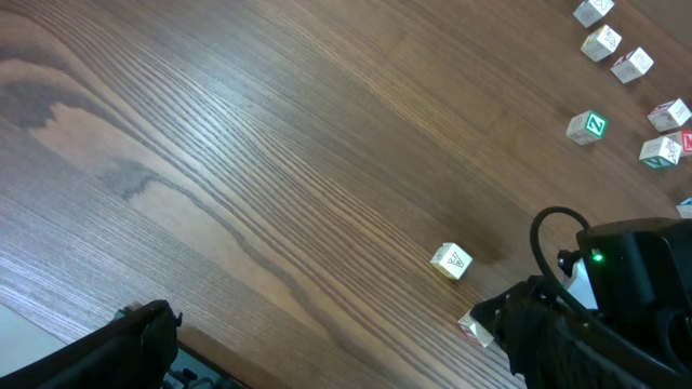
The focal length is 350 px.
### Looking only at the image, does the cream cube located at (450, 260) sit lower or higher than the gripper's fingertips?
higher

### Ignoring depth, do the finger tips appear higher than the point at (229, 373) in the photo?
yes

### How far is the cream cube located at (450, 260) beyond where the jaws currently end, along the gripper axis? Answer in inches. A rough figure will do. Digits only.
10

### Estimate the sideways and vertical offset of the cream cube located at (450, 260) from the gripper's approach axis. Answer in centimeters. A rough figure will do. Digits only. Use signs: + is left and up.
(-12, -17)

